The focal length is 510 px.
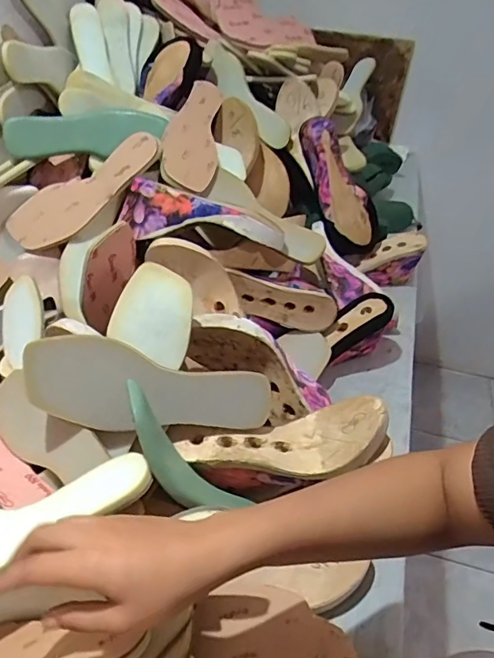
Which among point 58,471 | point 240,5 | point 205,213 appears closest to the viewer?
point 58,471

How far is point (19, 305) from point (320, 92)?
655 mm

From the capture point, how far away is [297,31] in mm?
1090

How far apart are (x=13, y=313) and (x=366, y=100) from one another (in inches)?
35.54

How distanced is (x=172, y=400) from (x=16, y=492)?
0.169 meters

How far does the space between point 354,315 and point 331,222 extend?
7.97 inches

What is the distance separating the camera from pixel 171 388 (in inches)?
19.91

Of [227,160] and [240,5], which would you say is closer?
[227,160]

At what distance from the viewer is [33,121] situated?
28.67 inches

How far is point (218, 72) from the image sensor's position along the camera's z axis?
2.990 feet

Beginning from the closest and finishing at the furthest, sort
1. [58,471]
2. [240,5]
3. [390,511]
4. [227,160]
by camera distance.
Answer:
[390,511], [58,471], [227,160], [240,5]

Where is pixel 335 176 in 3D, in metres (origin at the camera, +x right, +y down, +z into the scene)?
(0.143, -0.246, 0.823)

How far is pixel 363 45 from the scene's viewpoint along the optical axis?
1230 mm

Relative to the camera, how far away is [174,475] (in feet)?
1.482

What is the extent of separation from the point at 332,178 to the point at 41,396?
0.566 meters

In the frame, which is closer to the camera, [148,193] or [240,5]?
[148,193]

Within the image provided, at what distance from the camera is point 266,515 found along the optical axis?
0.347 metres

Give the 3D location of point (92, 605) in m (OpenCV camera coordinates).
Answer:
(-0.095, 0.171, 0.315)

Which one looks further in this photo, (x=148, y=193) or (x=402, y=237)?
(x=402, y=237)

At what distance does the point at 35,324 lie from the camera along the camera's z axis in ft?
1.940

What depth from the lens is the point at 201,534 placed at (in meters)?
0.328

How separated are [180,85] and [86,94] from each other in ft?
0.566

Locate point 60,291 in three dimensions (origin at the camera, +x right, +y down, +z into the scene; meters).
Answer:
(-0.261, -0.052, 0.714)
